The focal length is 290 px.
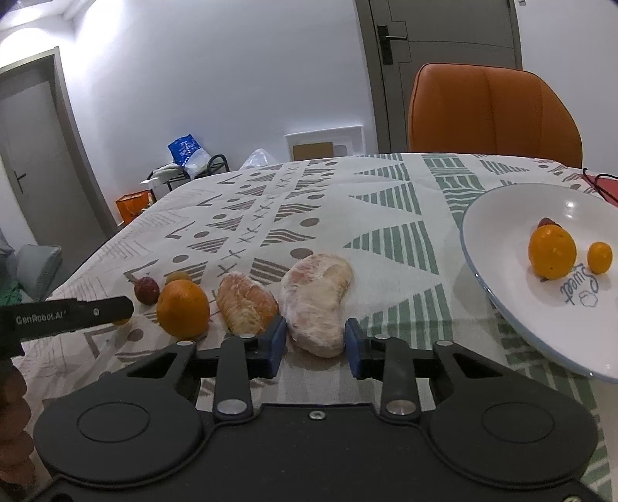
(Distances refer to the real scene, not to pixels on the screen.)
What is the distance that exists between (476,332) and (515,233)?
102mm

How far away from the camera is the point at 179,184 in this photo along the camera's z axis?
1930 mm

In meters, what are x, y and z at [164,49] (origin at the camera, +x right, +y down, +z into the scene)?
(-1.045, -1.403, 1.377)

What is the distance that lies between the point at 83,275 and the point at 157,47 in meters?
1.979

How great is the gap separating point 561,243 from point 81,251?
300.1 centimetres

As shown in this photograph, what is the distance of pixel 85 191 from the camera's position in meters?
2.010

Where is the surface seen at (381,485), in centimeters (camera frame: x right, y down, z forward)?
(1.0, 3.8, 3.6)

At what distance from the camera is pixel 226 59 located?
1397 millimetres

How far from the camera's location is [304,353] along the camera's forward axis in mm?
156

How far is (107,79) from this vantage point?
5.078 ft

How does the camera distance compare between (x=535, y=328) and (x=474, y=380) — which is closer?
(x=474, y=380)

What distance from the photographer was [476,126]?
0.554 meters

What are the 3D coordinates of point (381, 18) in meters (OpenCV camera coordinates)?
(0.333, -1.238, 1.103)

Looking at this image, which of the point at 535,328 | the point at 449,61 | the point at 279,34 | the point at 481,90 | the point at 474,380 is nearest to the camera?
the point at 474,380

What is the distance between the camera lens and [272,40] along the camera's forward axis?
50.88 inches

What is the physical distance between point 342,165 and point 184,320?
0.322 m

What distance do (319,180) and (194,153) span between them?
1675 mm

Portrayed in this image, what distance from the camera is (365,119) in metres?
1.480

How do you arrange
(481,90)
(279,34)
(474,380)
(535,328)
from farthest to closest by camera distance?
1. (279,34)
2. (481,90)
3. (535,328)
4. (474,380)

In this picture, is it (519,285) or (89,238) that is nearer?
(519,285)

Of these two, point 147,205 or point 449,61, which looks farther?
point 147,205

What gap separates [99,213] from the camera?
214.0 centimetres

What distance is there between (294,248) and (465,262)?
141mm
